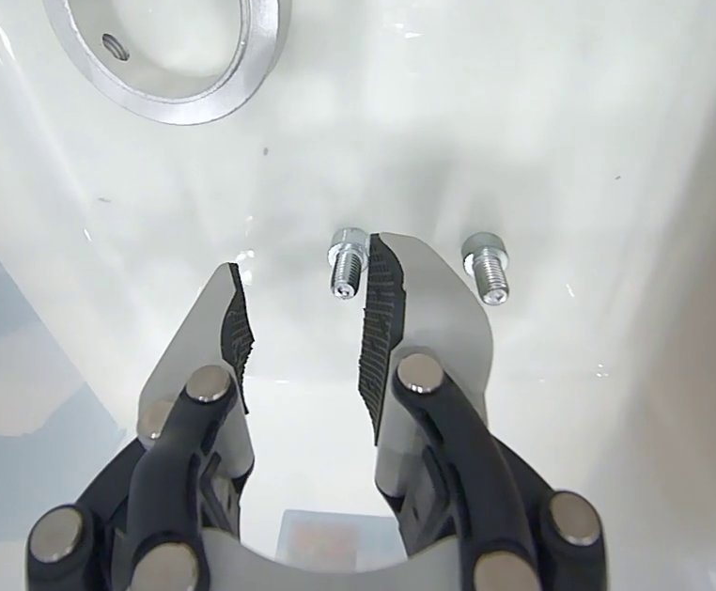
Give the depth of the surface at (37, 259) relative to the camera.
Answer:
The estimated depth of the surface at (37, 259) from the camera is 14.7 centimeters.
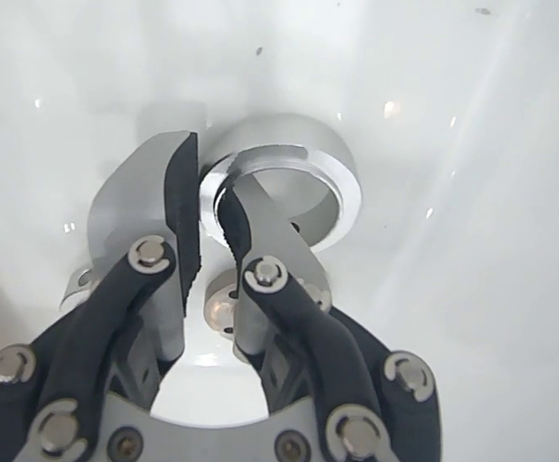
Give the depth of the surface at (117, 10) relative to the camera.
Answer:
The estimated depth of the surface at (117, 10) from the camera is 8.4 centimeters.
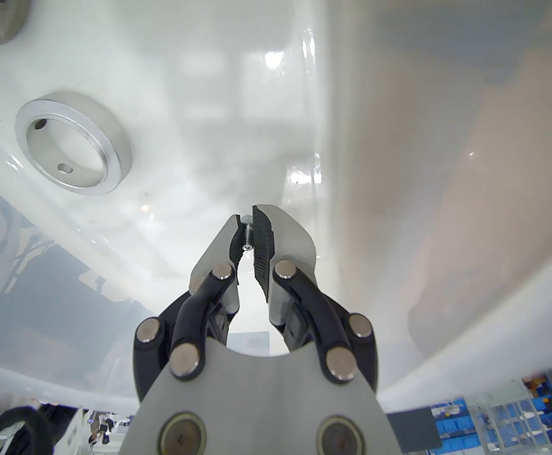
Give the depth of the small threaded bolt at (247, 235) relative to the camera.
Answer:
The estimated depth of the small threaded bolt at (247, 235) from the camera is 12.2 centimeters.
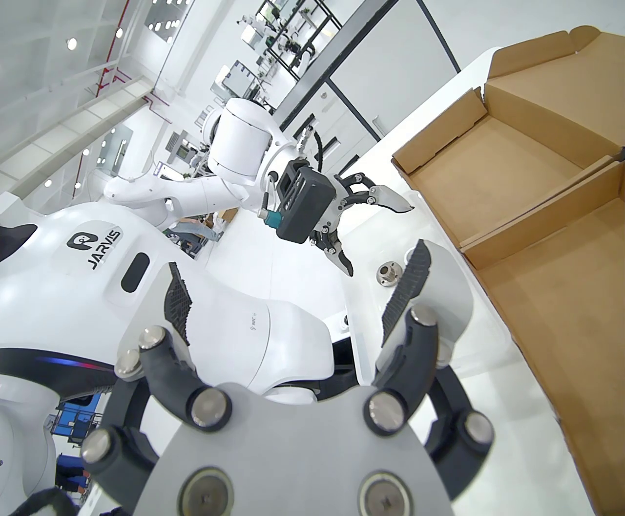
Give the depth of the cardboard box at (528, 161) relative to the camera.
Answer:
The estimated depth of the cardboard box at (528, 161) from the camera is 37.7 centimeters.
